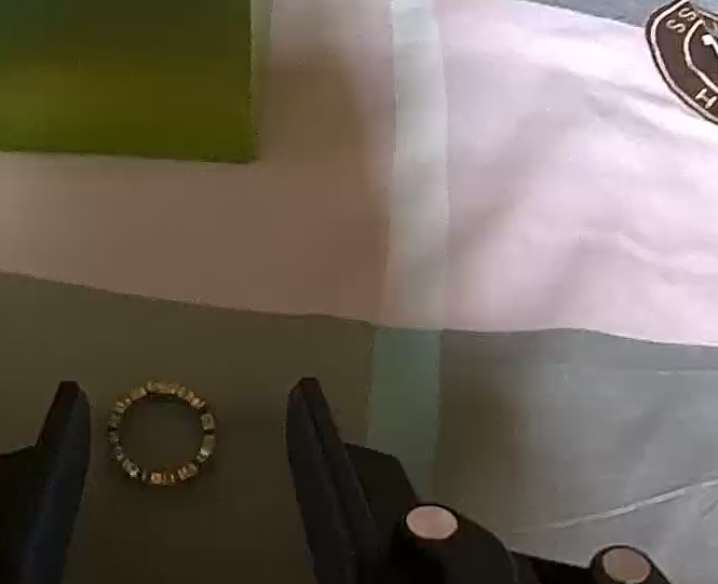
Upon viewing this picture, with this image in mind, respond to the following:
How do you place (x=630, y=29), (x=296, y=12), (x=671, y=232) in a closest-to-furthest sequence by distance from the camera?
(x=671, y=232), (x=296, y=12), (x=630, y=29)

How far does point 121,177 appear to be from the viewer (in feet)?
0.527

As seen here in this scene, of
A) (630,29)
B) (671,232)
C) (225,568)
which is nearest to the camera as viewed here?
(225,568)

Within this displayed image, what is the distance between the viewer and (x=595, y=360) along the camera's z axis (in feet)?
0.501

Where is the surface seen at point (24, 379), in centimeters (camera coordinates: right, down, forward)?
(-7.1, 2.0, 13.0)

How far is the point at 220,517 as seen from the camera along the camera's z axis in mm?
123

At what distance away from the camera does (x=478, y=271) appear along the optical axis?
0.161 meters

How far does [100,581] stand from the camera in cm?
11.2

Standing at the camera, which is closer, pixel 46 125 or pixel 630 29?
pixel 46 125

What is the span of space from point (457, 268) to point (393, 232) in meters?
0.018

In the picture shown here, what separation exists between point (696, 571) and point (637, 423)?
1.53 inches

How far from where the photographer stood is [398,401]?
0.141 meters

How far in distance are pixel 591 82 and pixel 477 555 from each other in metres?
0.173

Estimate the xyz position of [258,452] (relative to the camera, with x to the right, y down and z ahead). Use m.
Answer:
(-0.019, 0.033, 0.131)

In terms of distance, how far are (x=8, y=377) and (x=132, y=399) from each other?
1.15 inches

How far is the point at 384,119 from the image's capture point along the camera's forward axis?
0.600 ft

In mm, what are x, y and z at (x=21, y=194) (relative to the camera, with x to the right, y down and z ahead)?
(-86, -25, 154)

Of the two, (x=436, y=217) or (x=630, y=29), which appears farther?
(x=630, y=29)

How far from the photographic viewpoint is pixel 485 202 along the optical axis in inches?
6.77

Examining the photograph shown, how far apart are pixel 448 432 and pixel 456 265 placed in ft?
0.138

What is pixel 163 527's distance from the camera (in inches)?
4.73

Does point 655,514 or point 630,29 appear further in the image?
point 630,29

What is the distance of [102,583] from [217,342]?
57mm
